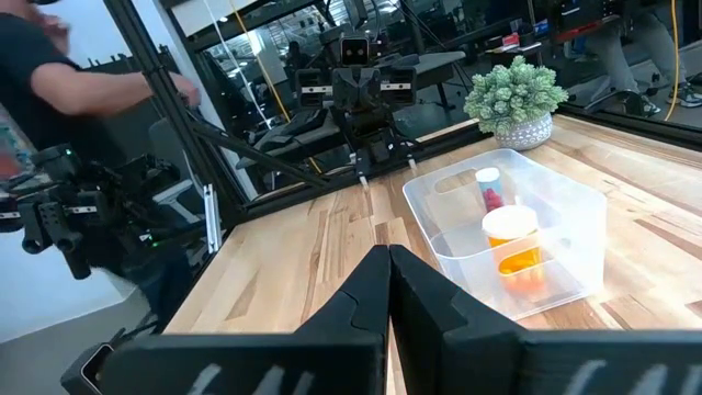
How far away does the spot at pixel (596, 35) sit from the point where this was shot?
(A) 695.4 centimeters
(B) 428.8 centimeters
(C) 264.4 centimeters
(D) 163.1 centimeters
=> (C) 264.4 centimeters
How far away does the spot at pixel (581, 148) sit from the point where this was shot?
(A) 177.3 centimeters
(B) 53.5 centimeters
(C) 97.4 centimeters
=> (B) 53.5 centimeters
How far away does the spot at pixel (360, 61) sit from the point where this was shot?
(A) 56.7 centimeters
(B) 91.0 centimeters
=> (A) 56.7 centimeters
